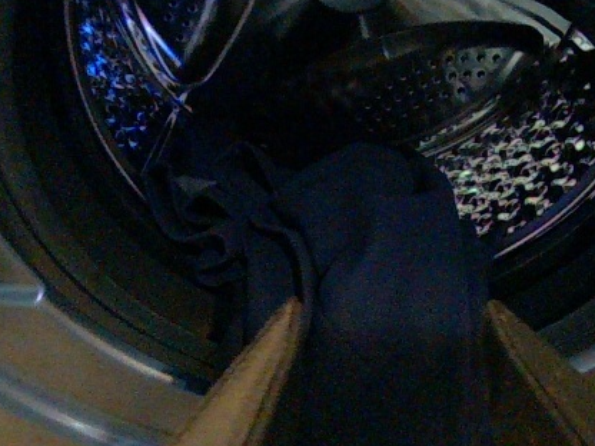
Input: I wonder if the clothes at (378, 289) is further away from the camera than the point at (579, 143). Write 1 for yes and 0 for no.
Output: 0
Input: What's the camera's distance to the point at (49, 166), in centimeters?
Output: Approximately 27.3cm.
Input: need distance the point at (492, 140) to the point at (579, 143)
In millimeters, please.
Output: Approximately 120mm.
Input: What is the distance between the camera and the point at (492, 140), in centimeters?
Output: Approximately 66.3cm.
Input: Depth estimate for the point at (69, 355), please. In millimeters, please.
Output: Approximately 318mm.
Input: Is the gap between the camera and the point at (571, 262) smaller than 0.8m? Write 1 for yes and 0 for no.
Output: 1
